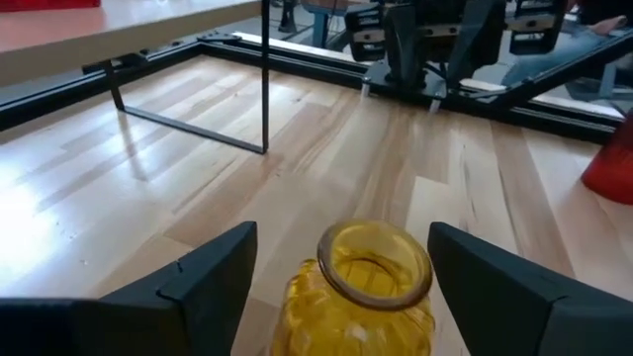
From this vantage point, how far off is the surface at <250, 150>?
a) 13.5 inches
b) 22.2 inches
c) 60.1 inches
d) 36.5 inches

a

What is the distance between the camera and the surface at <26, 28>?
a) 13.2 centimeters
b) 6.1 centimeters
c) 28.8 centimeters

a

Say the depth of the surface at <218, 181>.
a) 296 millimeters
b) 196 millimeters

a

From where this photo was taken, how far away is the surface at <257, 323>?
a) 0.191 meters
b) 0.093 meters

a

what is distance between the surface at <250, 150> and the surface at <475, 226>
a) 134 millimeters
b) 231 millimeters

b

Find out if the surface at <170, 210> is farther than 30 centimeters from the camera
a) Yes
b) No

b

